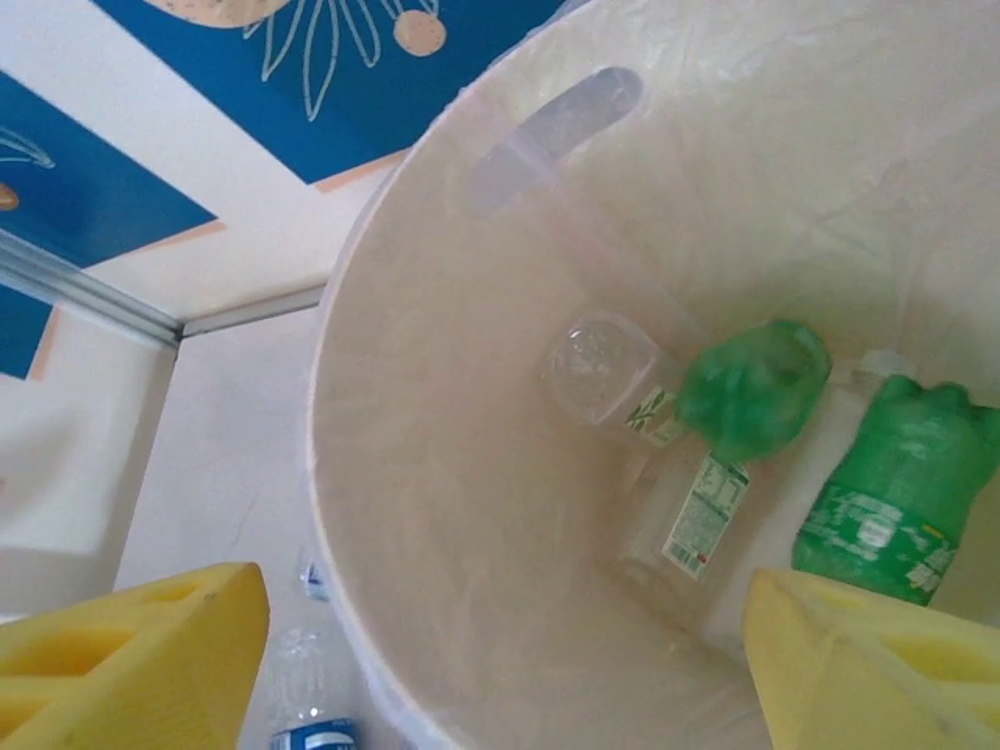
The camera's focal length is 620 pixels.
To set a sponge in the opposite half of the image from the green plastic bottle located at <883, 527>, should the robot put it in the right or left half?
left
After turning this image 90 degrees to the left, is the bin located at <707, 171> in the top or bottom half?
top
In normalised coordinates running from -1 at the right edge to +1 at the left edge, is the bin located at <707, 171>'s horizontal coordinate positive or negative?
negative
